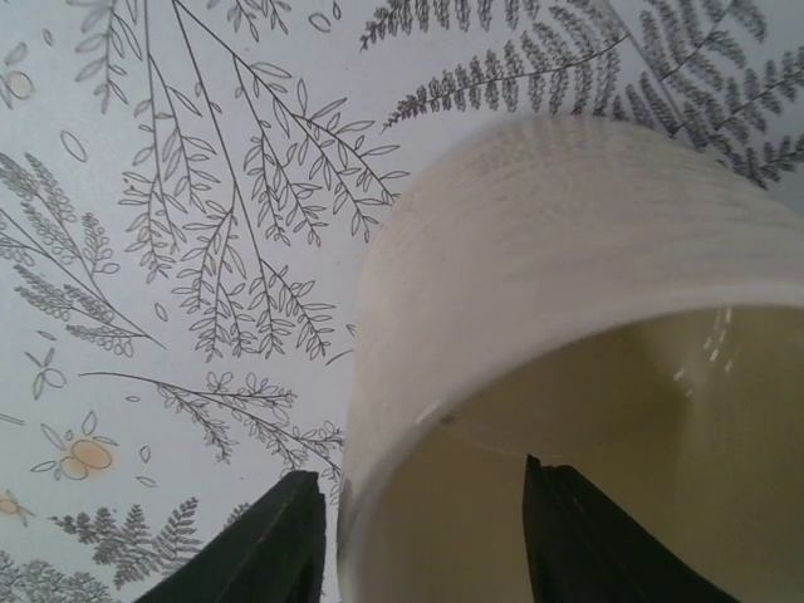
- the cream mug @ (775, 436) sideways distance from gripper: right: 74 mm
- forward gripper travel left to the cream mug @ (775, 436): 24 mm
